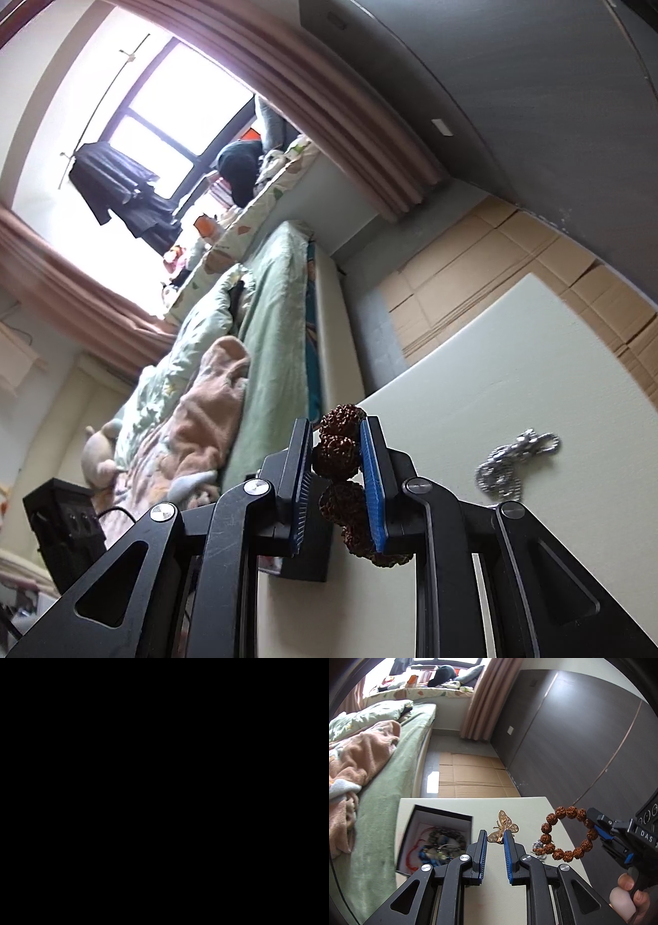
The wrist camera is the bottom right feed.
Is the spot at (x=441, y=794) or the open black box at pixel (x=436, y=836) the nearer one? Answer: the open black box at pixel (x=436, y=836)
Is the pale table at pixel (x=526, y=806) or the gold butterfly brooch at pixel (x=504, y=827) the nearer one? Answer: the gold butterfly brooch
Is the spot at (x=542, y=827) or the spot at (x=589, y=749) the nearer one? Answer: the spot at (x=542, y=827)
Is the spot at (x=598, y=753) or the spot at (x=421, y=790) the nearer one? Answer: the spot at (x=598, y=753)
Is the spot at (x=574, y=739) or the spot at (x=545, y=712) the nearer one? Answer: the spot at (x=574, y=739)
distance the open black box at pixel (x=436, y=836) and the gold butterfly brooch at pixel (x=504, y=827) Answer: roughly 5.5 inches
I'm wondering how far the pale table at pixel (x=526, y=806) is from the spot at (x=441, y=794). Answer: roughly 26.0 inches
